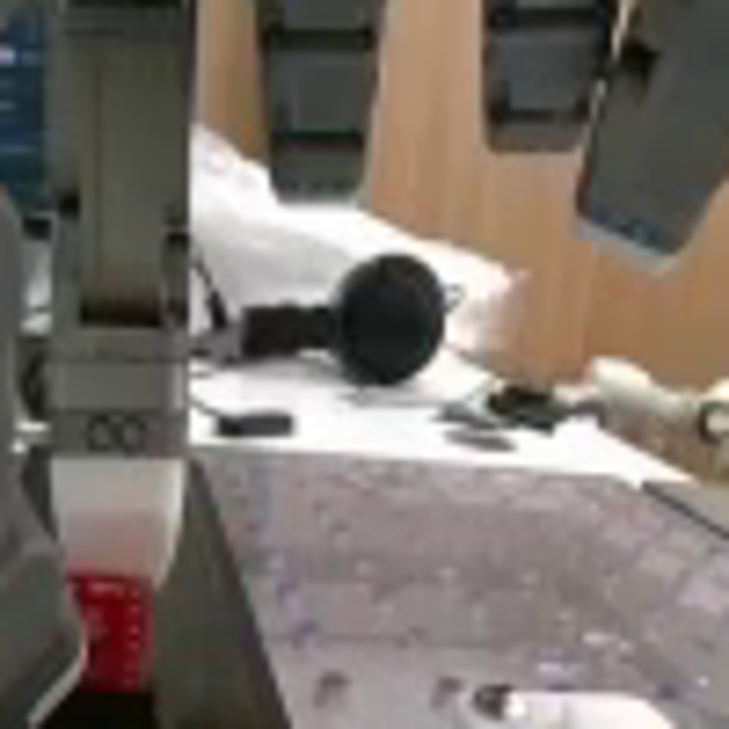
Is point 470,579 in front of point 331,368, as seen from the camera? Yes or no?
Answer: Yes
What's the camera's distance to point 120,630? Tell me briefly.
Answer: Roughly 146 mm from the viewpoint.
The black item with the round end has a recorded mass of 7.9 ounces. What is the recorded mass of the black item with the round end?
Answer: 7.9 ounces.
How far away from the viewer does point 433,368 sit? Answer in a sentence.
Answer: It's 1136 mm away.
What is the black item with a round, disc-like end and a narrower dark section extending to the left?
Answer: It is a dark device with a round head, though its exact function is not clear from the image.
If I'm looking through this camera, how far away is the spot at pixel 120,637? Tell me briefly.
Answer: Close to 146 mm.
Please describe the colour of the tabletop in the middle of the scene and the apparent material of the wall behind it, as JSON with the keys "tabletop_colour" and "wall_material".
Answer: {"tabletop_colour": "white", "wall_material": "wood or wood-effect panelling"}
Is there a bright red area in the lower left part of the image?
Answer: Yes, there is.
